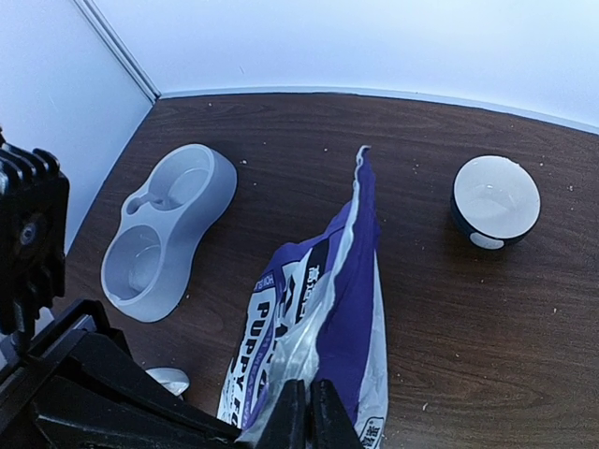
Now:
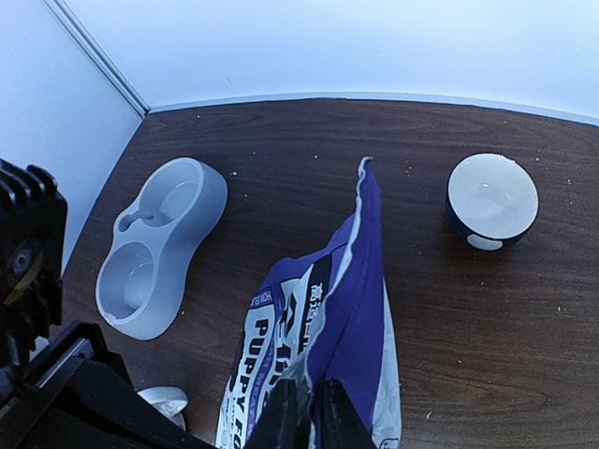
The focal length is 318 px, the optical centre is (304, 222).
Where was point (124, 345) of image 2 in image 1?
[128, 327]
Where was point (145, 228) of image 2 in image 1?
[153, 212]
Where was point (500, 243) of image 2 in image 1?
[501, 243]
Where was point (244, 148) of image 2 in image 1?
[255, 138]
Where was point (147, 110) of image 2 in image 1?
[158, 96]
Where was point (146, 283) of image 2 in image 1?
[152, 266]
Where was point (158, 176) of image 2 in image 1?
[168, 161]
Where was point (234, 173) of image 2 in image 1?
[244, 162]
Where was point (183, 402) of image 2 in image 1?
[185, 384]
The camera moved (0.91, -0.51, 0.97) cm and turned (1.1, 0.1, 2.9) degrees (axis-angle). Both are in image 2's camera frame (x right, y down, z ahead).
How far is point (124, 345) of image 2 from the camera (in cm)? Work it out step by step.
Same point in image 1: (128, 327)
Lens distortion: too large to triangulate
Estimated depth: about 42.1 cm
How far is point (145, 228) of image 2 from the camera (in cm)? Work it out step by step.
Same point in image 1: (153, 212)
Lens distortion: too large to triangulate
Estimated depth: about 44.6 cm
